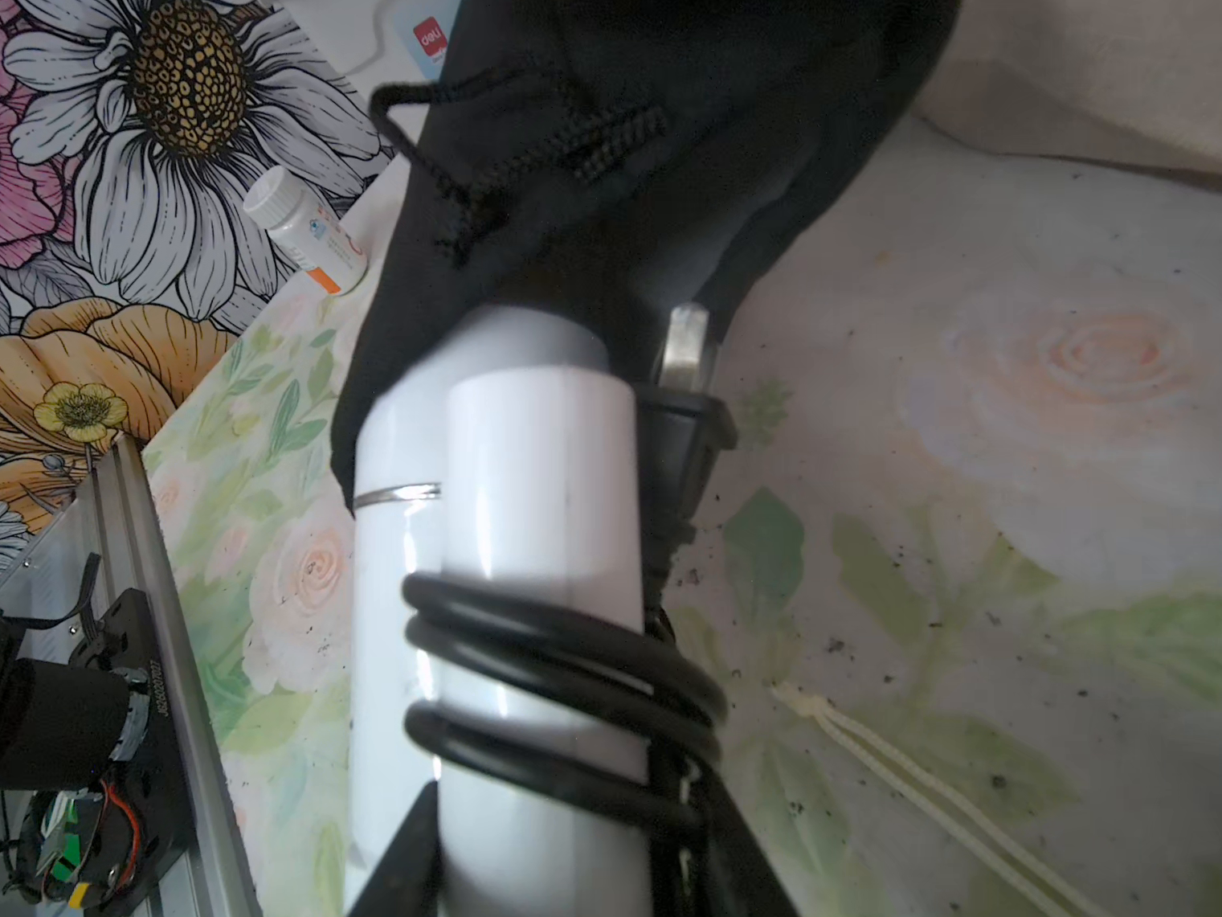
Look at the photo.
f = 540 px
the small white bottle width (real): 41 millimeters
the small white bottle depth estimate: 367 millimeters
